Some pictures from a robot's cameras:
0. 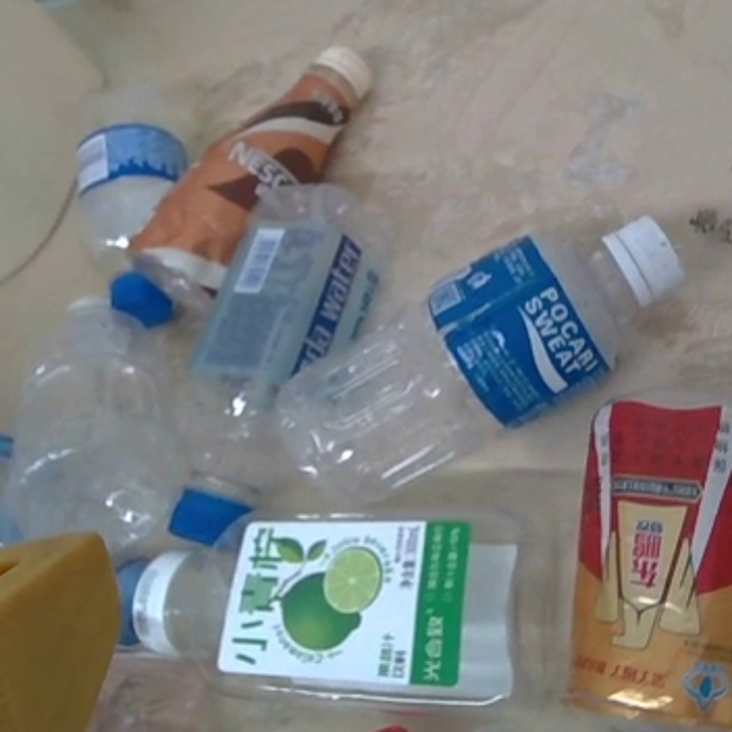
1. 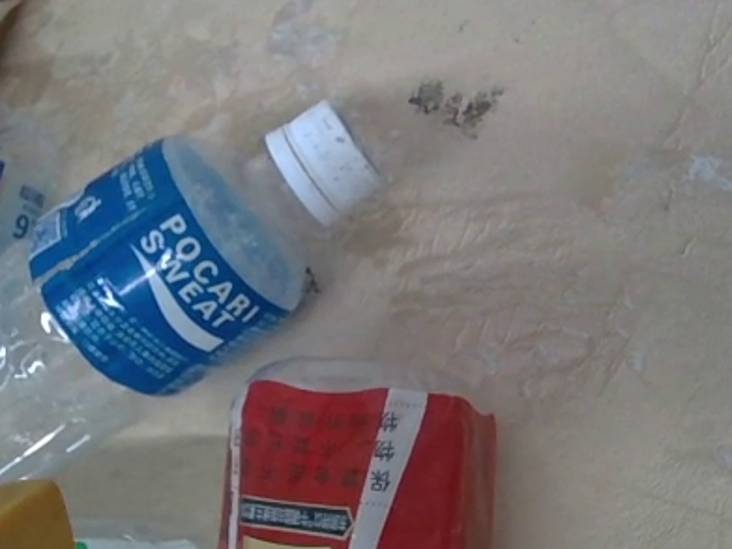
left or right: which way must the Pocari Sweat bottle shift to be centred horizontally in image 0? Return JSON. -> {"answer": "left"}
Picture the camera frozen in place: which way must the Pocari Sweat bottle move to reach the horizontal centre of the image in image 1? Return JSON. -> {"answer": "right"}
